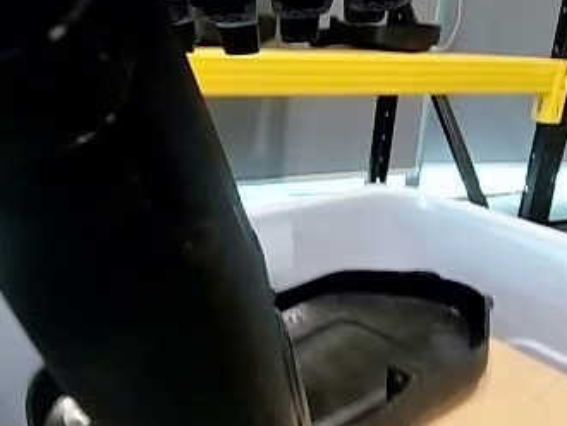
Prompt: I need to know which is nearer the camera, the surface at x=378, y=323 or the surface at x=212, y=153.
Response: The surface at x=212, y=153

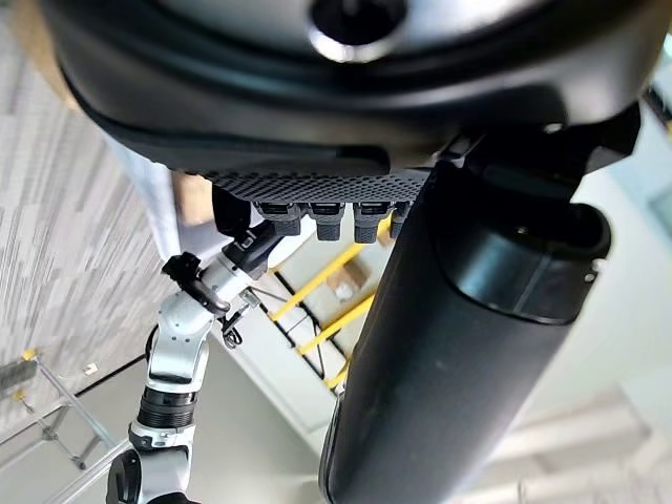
Prompt: I need to know which is nearer the camera, the surface at x=474, y=76 or the surface at x=33, y=223.
Response: The surface at x=474, y=76

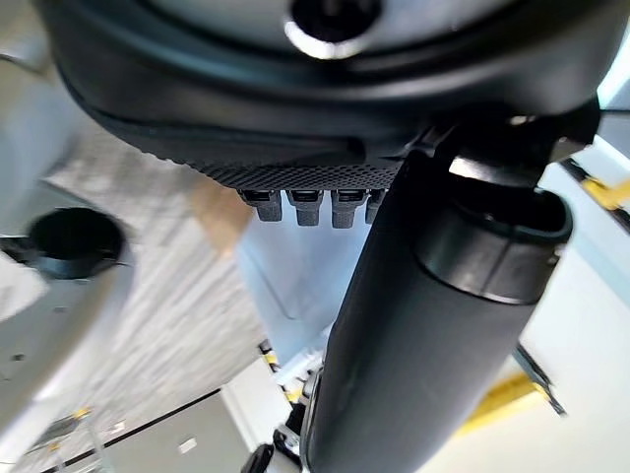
Prompt: I need to know which is nearer the camera, the surface at x=39, y=349 or the surface at x=160, y=108.
Response: The surface at x=160, y=108

